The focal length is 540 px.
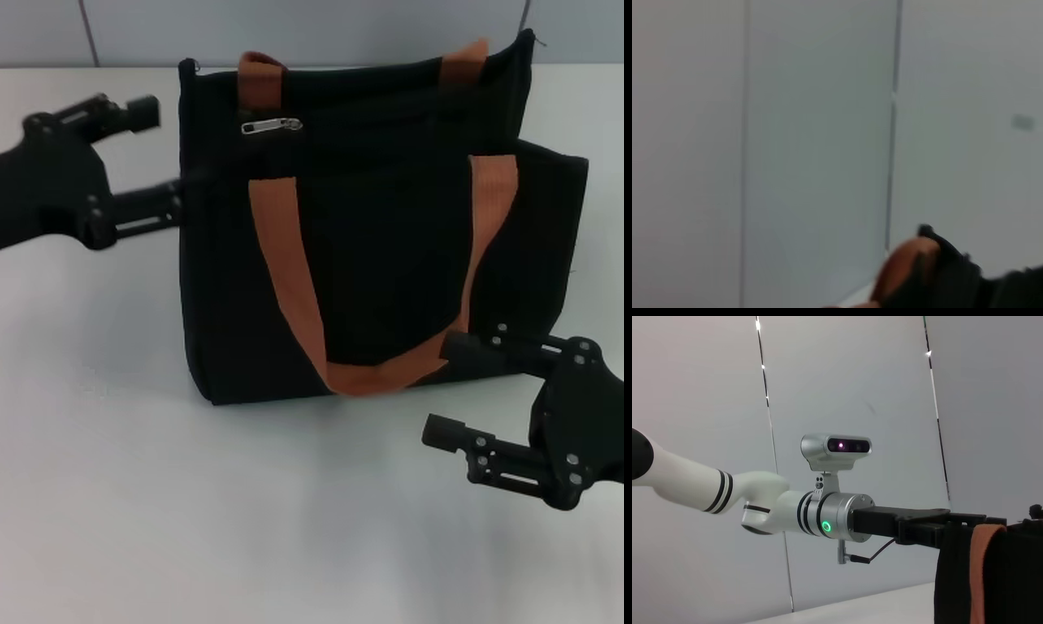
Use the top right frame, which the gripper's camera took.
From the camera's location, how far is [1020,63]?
82.7 cm

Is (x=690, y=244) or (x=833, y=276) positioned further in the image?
(x=833, y=276)

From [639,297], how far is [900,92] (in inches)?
22.49

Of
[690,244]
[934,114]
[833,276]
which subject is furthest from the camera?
[934,114]

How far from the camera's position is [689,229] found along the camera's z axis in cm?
50.8

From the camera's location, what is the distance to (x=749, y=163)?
0.58 metres

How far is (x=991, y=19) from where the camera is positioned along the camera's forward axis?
83.9cm

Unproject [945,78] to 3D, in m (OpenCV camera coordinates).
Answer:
(0.169, -0.119, 0.876)

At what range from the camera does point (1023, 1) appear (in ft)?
2.68

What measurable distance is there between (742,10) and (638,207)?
0.23 m

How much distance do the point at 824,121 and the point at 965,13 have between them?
304 millimetres

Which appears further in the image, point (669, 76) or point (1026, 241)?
point (1026, 241)

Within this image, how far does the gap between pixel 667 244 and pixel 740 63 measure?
194mm

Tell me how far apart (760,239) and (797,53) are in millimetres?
224

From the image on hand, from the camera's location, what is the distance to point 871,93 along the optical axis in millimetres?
838

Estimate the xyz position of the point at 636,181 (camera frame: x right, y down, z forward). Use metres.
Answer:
(-0.167, 0.023, 0.445)

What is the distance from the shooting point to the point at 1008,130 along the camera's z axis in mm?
843

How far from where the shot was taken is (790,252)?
0.67 m

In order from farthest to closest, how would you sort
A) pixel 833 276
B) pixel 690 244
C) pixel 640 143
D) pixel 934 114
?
pixel 934 114 > pixel 833 276 > pixel 690 244 > pixel 640 143

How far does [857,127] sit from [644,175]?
1.340 feet

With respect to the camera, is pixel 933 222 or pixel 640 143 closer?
pixel 640 143

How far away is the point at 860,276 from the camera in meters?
0.86

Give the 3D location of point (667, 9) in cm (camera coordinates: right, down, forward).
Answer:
(-14.5, -12.3, 46.1)
